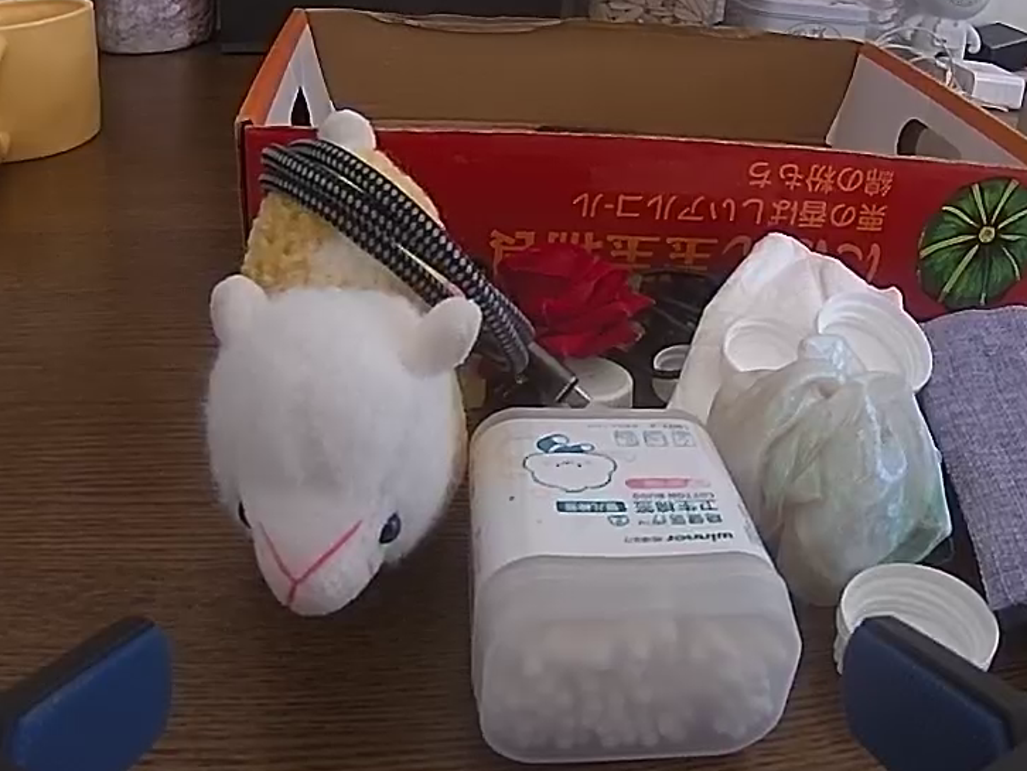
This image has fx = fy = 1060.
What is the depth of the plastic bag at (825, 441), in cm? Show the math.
True span ≈ 5.5 cm
Opposite edges: (788, 366), (886, 562)
Apparent span = √((886 - 788)² + (562 - 366)²) = 219 px
Depth = focal length × true span / apparent span = 1060 × 5.5 / 219 = 26.6 cm
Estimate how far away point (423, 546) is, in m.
0.276
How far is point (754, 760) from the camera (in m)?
0.218
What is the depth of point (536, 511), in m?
0.223
